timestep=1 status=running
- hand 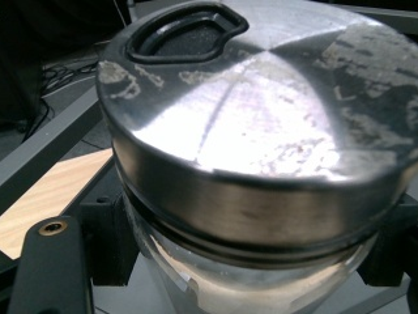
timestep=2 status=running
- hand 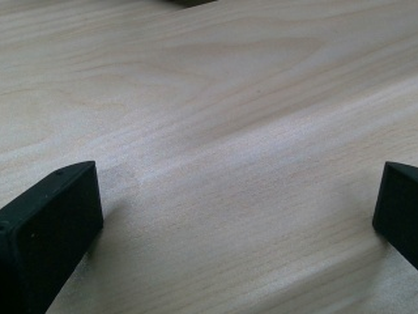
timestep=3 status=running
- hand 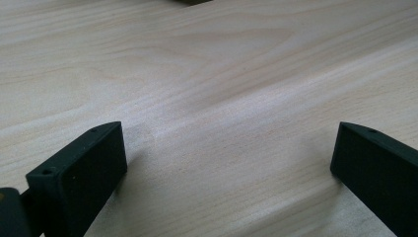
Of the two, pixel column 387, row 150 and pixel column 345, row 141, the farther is pixel column 345, row 141.
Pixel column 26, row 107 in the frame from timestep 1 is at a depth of 5.7ft.
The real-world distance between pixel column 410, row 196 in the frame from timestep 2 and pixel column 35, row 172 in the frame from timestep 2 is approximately 0.6ft.
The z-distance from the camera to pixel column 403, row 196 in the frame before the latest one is 0.3ft.
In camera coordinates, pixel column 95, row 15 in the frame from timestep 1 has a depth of 7.3ft.
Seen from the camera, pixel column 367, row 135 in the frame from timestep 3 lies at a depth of 0.3ft.
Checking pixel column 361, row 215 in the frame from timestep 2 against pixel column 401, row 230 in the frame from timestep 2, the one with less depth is pixel column 401, row 230 in the frame from timestep 2.
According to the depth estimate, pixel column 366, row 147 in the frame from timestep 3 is 0.3ft from the camera.
